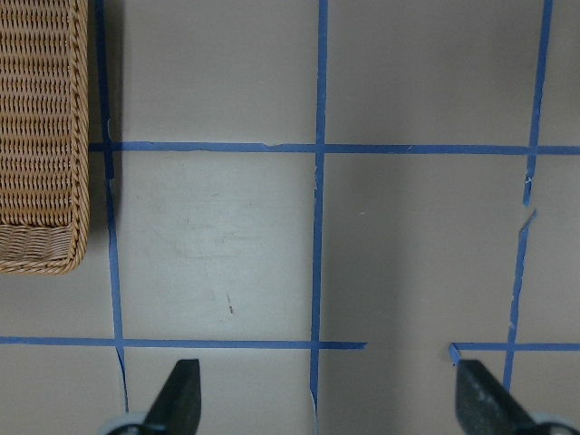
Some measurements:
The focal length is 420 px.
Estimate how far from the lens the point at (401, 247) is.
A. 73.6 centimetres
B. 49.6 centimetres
B. 49.6 centimetres
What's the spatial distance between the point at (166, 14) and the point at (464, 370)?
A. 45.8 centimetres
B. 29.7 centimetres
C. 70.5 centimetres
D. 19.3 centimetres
A. 45.8 centimetres
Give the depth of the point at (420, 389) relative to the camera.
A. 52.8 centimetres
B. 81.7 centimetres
A. 52.8 centimetres
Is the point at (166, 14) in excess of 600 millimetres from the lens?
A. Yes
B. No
B. No
